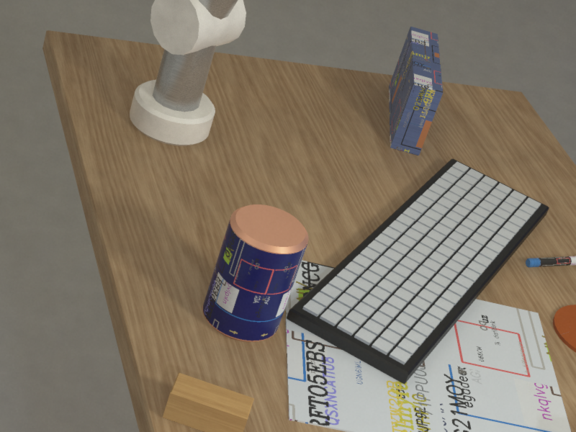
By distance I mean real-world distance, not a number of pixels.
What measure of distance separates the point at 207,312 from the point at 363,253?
218mm

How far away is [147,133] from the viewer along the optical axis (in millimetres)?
1612

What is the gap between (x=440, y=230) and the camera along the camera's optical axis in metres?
1.589

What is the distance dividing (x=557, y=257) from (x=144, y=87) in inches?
19.64

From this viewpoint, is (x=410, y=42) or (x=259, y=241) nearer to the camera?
(x=259, y=241)

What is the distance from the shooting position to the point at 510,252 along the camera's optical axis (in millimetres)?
1601

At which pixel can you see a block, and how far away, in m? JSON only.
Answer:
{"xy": [207, 406], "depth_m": 1.220}

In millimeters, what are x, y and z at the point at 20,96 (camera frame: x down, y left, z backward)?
(-244, 547, -2992)

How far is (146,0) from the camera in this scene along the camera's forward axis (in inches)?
139.46

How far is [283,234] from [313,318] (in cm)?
11.1

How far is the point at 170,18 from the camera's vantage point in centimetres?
155.5

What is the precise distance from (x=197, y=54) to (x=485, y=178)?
0.382m

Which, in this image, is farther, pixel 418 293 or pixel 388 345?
pixel 418 293

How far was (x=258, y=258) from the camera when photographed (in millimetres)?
1301

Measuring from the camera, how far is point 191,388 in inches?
48.47

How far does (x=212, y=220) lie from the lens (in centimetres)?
151.3

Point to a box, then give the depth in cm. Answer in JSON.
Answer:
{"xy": [415, 91], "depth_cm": 171.5}

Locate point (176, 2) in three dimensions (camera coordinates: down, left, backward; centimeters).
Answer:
(-22.5, 11.8, -154.4)

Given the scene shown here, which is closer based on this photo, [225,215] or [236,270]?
[236,270]
